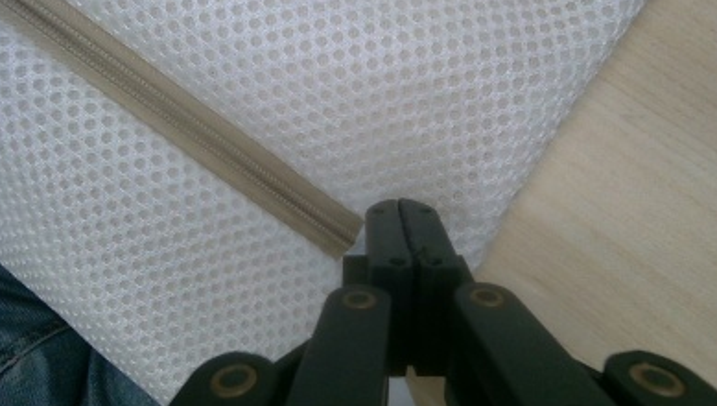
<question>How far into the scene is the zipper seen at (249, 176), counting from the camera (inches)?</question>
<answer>4.0 inches</answer>
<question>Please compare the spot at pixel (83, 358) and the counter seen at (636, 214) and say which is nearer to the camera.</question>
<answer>the counter seen at (636, 214)</answer>
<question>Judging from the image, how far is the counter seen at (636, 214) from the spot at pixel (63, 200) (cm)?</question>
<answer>15.5 centimetres</answer>
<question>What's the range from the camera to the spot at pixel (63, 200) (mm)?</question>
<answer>111 millimetres</answer>
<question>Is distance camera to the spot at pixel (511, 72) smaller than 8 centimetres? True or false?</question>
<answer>false</answer>
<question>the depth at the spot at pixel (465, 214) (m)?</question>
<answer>0.098 metres</answer>
